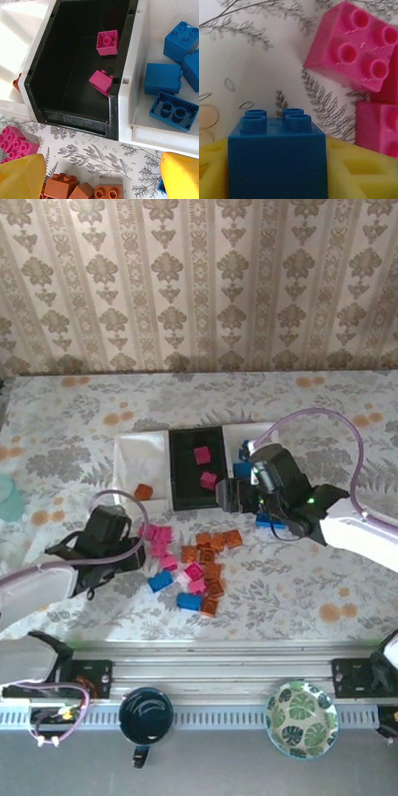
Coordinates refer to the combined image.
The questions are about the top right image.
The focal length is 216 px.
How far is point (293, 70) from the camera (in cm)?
10.6
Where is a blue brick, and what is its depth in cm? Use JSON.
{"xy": [275, 156], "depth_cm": 6.9}
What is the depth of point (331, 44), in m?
0.09
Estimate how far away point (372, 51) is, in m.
0.09
